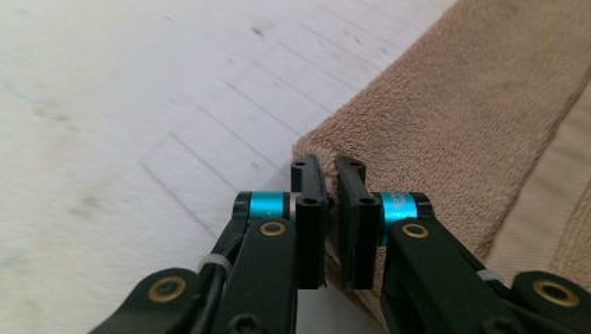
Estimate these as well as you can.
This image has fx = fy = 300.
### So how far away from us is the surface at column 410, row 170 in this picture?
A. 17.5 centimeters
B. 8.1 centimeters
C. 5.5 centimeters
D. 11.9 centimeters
D

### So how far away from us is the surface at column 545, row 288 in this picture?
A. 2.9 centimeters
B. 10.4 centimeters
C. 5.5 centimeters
C

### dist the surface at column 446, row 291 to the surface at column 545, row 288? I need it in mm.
20 millimeters

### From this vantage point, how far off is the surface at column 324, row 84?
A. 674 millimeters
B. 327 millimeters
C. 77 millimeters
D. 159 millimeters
D

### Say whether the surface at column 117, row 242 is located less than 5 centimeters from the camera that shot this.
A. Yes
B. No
B

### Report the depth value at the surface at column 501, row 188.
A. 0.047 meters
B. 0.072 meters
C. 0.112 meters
C

